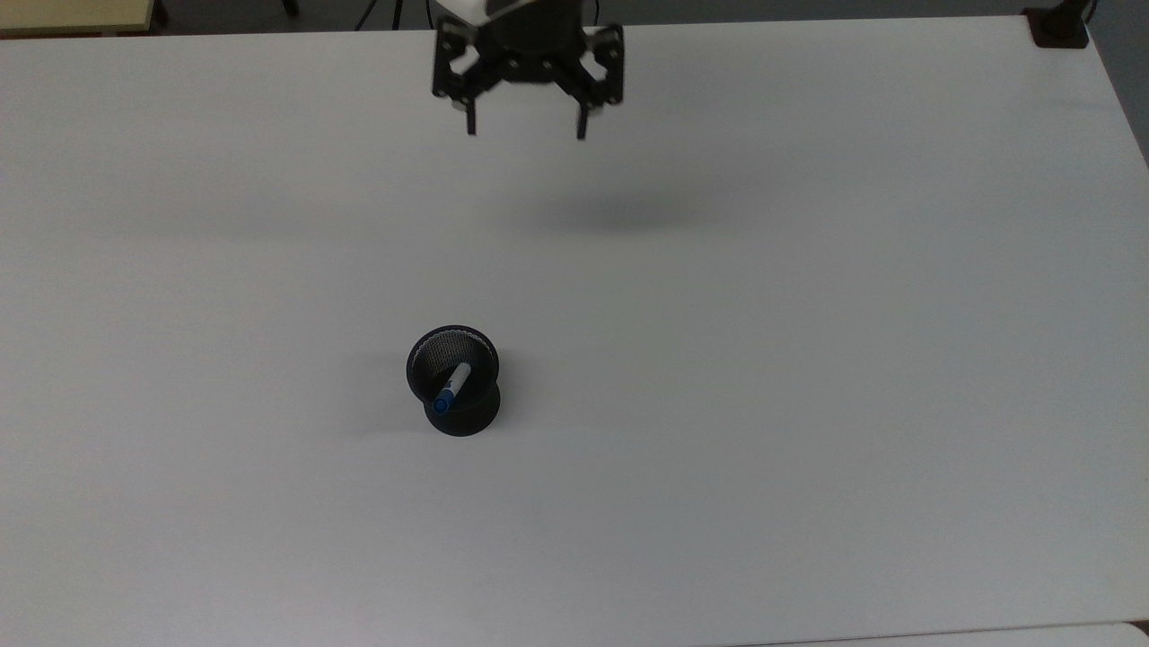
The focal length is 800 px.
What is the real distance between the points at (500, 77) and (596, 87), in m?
0.08
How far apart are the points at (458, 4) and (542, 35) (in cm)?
8.7
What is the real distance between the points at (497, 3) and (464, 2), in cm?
2.5
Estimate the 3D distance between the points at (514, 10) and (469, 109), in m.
0.13
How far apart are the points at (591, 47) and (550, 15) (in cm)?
7.0
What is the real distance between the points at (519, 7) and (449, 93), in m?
0.12
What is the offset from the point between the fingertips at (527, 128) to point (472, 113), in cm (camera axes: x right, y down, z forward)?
-4.3, -0.5, -3.2
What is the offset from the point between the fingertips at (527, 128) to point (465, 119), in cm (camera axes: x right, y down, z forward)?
-5.0, -0.3, -2.1
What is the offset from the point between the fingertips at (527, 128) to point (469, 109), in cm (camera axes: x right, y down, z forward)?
-4.5, -0.7, -3.6
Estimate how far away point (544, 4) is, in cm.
53.1
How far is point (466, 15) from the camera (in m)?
0.48
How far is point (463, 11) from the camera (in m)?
0.48
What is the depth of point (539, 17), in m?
0.54
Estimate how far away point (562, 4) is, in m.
0.54
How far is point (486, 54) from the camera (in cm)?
59.9
